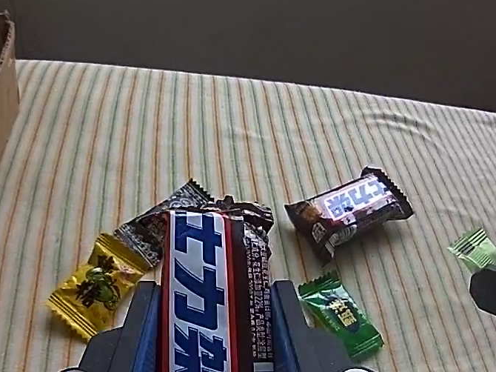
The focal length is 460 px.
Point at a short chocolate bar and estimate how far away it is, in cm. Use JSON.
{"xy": [348, 209], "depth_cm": 23.2}
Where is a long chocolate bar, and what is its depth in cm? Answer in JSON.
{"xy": [206, 315], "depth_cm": 10.5}
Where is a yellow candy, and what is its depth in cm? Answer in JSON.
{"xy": [95, 289], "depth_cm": 19.0}
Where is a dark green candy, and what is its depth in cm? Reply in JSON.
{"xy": [339, 315], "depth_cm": 20.3}
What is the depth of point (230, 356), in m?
0.10
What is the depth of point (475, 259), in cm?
14.8
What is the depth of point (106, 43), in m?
0.70
